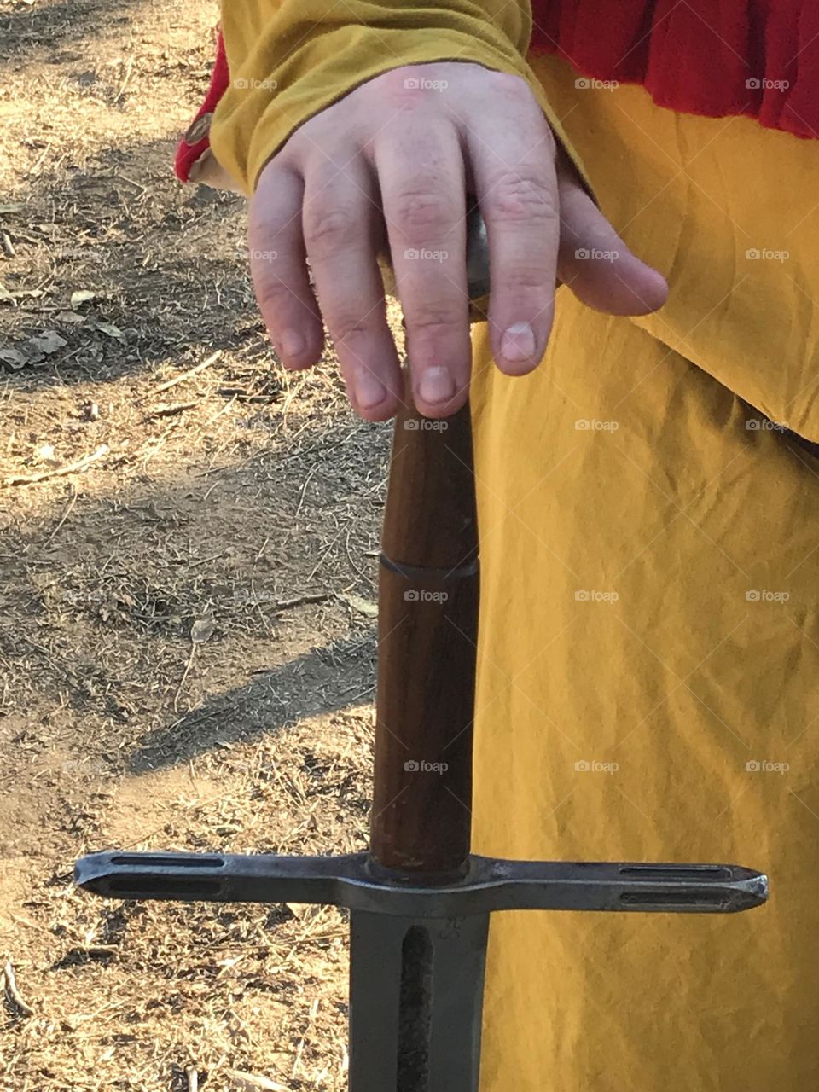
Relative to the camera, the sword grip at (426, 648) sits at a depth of 666 millimetres.
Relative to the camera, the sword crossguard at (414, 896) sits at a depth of 659 millimetres.
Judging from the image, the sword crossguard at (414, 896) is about 218 millimetres long.
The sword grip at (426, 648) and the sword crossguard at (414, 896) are 78 millimetres apart.
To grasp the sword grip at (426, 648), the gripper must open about 31 millimetres.
